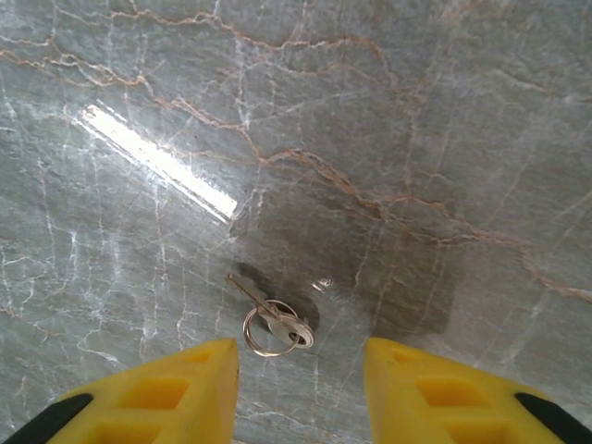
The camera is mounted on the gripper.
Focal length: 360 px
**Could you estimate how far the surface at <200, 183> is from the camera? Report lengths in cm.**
9.0 centimetres

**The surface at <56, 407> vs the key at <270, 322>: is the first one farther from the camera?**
No

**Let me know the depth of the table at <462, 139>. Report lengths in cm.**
7.5 centimetres

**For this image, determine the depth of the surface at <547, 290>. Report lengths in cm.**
8.5 centimetres

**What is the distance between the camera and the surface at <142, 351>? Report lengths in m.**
0.117 metres

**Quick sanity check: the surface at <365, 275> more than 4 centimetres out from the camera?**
Yes

